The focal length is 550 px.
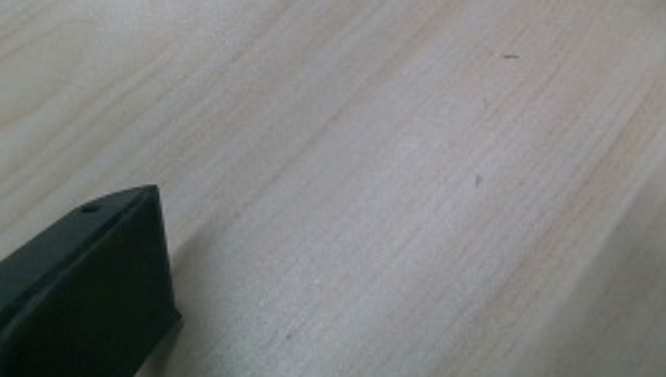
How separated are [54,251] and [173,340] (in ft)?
0.130

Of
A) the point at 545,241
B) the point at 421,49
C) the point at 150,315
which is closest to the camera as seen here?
the point at 150,315

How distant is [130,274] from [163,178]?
4.2cm

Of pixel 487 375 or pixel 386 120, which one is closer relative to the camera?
pixel 487 375

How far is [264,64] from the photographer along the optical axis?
0.123 m

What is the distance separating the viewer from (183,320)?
0.101m

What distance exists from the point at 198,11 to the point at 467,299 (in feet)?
0.293

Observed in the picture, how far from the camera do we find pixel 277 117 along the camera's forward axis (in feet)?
0.386

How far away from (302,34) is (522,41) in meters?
0.051

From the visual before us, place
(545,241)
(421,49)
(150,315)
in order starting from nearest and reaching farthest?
(150,315), (545,241), (421,49)

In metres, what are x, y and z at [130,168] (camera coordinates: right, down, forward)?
(-0.041, -0.004, 0.115)

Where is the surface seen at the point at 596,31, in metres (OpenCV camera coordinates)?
(0.061, -0.037, 0.122)

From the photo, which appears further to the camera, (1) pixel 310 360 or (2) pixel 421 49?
(2) pixel 421 49

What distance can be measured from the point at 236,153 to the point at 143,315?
44 mm

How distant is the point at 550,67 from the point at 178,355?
9.6cm

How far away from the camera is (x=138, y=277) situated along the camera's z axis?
7.6 cm

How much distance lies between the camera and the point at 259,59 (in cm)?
12.4

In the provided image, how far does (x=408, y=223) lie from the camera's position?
0.347ft

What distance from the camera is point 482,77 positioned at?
11.9 cm

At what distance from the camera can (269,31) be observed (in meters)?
0.127

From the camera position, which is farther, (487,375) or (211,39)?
(211,39)

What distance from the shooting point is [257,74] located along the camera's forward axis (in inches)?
4.82

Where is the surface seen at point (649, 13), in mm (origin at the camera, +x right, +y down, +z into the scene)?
(75, -42, 123)
